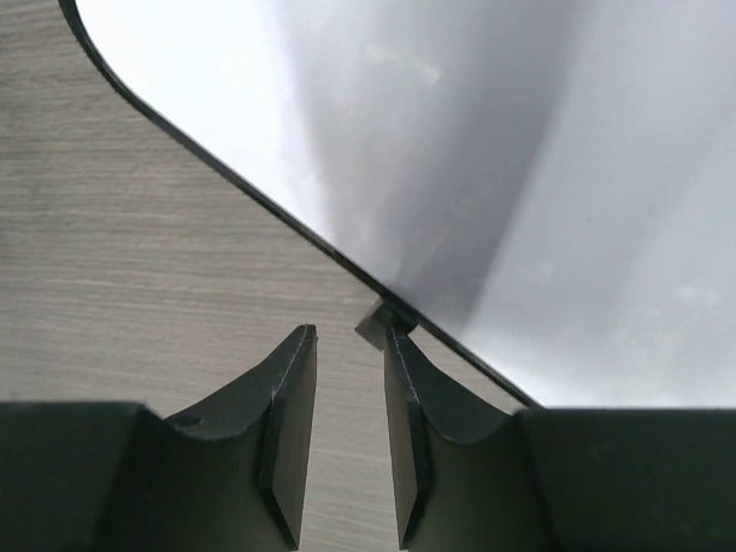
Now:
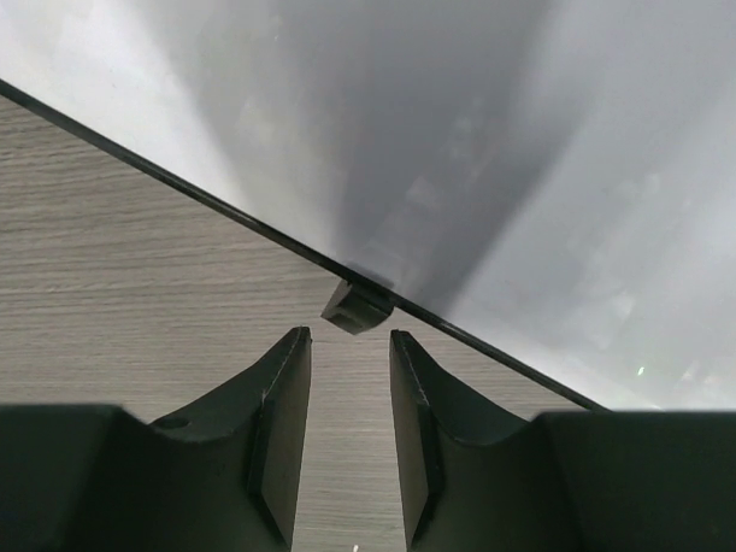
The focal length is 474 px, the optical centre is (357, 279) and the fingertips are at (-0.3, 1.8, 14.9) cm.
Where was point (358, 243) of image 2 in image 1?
[402, 267]
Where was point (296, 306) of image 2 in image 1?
[350, 328]
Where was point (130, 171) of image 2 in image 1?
[231, 192]
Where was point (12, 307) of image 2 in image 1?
[104, 299]
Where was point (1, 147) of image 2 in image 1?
[133, 162]
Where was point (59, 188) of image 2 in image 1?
[170, 200]
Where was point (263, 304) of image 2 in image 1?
[320, 322]
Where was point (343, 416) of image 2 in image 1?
[377, 443]
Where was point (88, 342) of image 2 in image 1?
[160, 339]
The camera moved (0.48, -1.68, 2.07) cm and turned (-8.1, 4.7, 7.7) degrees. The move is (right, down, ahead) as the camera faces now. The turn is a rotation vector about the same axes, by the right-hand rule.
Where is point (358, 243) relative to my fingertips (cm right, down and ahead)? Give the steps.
In image 1: (402, 267)
Lens distortion: small
Without the rotation = (402, 267) rotated by (8.1, -4.7, -7.7) degrees = (357, 196)
Disparity in y = 196 - 243 = -47 px
Pixels from centre = 196 - 279 = -83 px
Depth = (focal length · move down - pixels from centre · move ahead) / disparity = (474 · (-1.68) - (-83) · 2.07) / (-47) = (-796.32 - (-171.81)) / (-47) = -624.51 / (-47) = 13.3 cm
Right of the camera = (x - centre x) · depth / focal length = (358 - 357) · 13.3 / 474 = 0.0 cm
Down from the camera = (y - centre y) · depth / focal length = (243 - 279) · 13.3 / 474 = -1.0 cm
From the fingertips = (right, down, depth) - fingertips = (0.0, -1.0, 13.3) - (-0.3, 1.8, 14.9) = (0.3, -2.8, -1.6) cm
Between the fingers? no
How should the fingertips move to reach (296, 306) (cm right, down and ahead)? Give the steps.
In image 1: (350, 328)
Lens distortion: small
Without the rotation = (350, 328) rotated by (8.1, -4.7, -7.7) degrees = (313, 264)
Disparity in y = 264 - 306 = -42 px
Pixels from centre = 264 - 279 = -15 px
Depth = (focal length · move down - pixels from centre · move ahead) / disparity = (474 · (-1.68) - (-15) · 2.07) / (-42) = (-796.32 - (-31.05)) / (-42) = -765.27 / (-42) = 18.2 cm
Right of the camera = (x - centre x) · depth / focal length = (296 - 357) · 18.2 / 474 = -2.3 cm
Down from the camera = (y - centre y) · depth / focal length = (306 - 279) · 18.2 / 474 = 1.0 cm
From the fingertips = (right, down, depth) - fingertips = (-2.3, 1.0, 18.2) - (-0.3, 1.8, 14.9) = (-2.0, -0.8, 3.3) cm
Between the fingers? no
